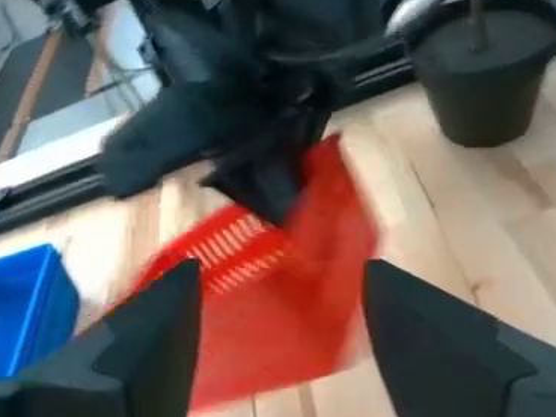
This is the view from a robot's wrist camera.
Operator: So how far away from us is the potted plant at 493,62 in this picture? No need to be exact.
Robot: approximately 40 centimetres
Operator: Find the depth of the spot at pixel 457,9. No need to be exact.
Robot: approximately 47 centimetres
Operator: From the potted plant at 493,62, how far is the spot at pixel 244,15? No need to be exact.
Robot: approximately 27 centimetres
